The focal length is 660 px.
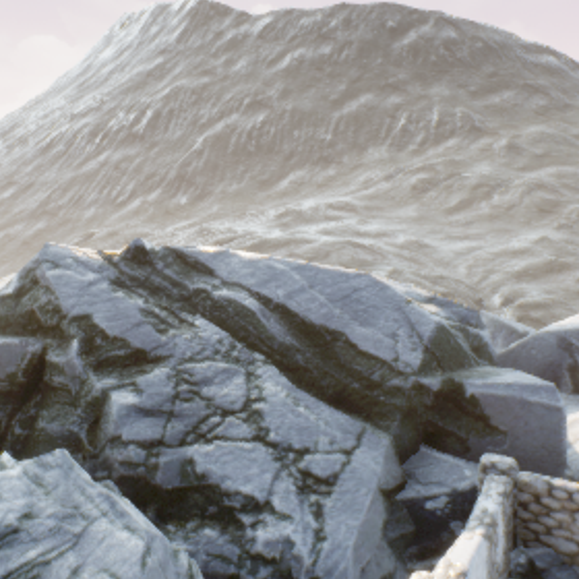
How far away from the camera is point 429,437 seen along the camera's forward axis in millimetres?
18443

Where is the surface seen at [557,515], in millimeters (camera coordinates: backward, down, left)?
(-15516, 4377, -5226)

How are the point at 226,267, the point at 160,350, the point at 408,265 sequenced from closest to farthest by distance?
the point at 160,350
the point at 226,267
the point at 408,265

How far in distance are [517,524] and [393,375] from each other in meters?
4.00

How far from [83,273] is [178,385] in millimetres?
4724

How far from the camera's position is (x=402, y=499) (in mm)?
16572

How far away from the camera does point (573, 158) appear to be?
2972 inches

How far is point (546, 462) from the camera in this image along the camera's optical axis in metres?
18.1

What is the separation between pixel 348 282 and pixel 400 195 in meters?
50.6

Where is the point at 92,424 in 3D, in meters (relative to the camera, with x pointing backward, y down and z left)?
(-15.85, 3.11, 4.74)

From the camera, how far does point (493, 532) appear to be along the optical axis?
44.6 feet

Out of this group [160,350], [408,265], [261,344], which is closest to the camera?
[160,350]

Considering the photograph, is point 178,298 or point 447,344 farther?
point 447,344

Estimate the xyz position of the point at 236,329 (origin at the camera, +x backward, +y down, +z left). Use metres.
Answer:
(-18.40, 1.00, 1.54)

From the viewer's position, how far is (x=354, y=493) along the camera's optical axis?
14552 mm

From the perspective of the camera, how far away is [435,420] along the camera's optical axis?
713 inches

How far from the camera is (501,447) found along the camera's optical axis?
18.0 meters

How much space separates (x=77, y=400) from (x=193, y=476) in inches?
157

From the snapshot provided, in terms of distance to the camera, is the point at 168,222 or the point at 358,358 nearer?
the point at 358,358

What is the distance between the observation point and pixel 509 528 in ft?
50.4

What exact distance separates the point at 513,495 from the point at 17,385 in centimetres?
1187

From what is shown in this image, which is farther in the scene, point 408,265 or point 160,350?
point 408,265

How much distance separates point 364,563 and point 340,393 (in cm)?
480
